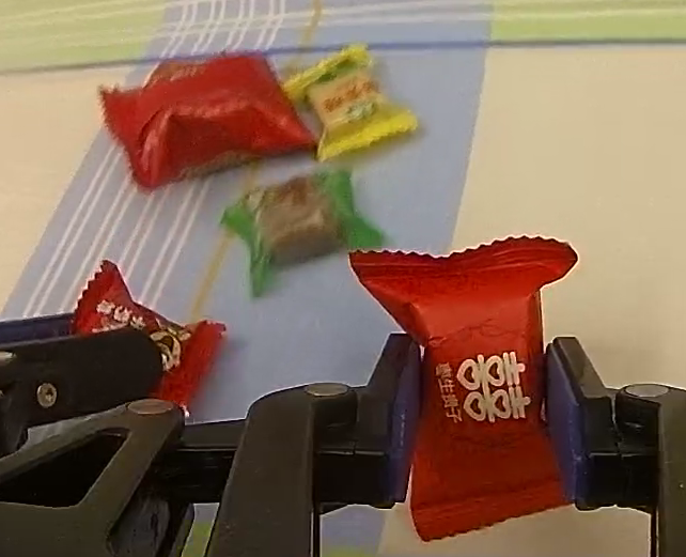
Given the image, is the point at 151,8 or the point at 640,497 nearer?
the point at 640,497

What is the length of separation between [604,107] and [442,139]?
0.171 feet

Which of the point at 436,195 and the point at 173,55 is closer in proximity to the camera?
the point at 436,195

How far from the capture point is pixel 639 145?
0.733ft

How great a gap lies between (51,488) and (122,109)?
0.195 m

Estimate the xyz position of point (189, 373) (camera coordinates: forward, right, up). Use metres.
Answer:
(0.209, -0.041, -0.026)

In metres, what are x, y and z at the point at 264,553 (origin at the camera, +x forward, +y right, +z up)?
(0.067, -0.007, -0.024)

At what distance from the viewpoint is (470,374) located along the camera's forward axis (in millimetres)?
132

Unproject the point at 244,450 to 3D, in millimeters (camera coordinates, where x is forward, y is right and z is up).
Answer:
(86, -11, -19)

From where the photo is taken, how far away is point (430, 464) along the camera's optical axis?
134 millimetres

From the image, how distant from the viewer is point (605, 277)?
7.97 inches

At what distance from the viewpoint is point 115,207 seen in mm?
271

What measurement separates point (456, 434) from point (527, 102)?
14.7 cm

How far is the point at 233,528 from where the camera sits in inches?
2.82

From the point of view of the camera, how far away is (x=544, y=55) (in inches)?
10.12

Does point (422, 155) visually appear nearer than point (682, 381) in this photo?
No

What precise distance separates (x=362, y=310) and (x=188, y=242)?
6.6 cm

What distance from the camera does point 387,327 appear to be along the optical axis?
0.214 m

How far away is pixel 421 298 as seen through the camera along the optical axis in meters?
0.141

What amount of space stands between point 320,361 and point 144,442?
127 millimetres

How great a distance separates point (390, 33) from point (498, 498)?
19.8 cm

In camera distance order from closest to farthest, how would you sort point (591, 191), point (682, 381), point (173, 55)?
point (682, 381) → point (591, 191) → point (173, 55)

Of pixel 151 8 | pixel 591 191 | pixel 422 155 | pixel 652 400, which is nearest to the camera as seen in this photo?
pixel 652 400
